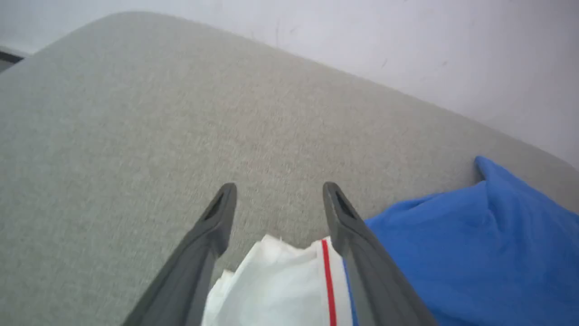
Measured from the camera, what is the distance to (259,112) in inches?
10.64

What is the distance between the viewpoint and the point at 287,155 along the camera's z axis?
0.24m

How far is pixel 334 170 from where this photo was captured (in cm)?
24.3

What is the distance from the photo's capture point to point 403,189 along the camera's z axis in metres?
0.25

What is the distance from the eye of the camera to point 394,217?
0.21m

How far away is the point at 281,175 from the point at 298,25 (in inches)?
16.97

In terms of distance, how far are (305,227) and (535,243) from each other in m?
0.26

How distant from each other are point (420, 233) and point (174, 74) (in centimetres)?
33.0

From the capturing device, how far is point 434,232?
0.21m

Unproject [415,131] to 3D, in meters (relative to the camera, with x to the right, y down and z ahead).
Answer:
(0.195, -0.041, 0.341)

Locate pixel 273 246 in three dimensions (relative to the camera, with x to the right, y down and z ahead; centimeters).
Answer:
(-1.2, 7.2, 18.4)

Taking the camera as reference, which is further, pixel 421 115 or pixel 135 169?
pixel 421 115

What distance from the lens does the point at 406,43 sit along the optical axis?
0.49m

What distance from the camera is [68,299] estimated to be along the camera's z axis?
0.14 m

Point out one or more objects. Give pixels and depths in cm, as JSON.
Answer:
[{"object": "white sleeve", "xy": [271, 285], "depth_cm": 17.0}]

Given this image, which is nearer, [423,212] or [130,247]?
[130,247]

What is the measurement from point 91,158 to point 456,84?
0.71m

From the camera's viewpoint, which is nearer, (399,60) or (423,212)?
(423,212)
